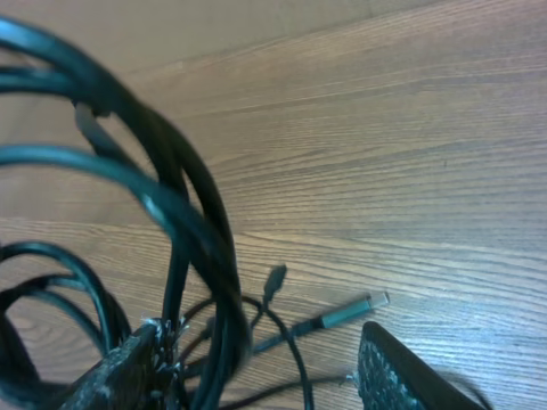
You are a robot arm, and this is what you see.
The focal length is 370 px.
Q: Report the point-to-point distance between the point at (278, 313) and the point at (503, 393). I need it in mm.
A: Taking depth into account, the point at (278, 313) and the point at (503, 393) are 199 millimeters apart.
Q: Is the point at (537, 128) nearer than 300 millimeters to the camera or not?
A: No
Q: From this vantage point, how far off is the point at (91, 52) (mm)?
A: The distance from the camera to the point at (91, 52) comes out to 803 millimeters.
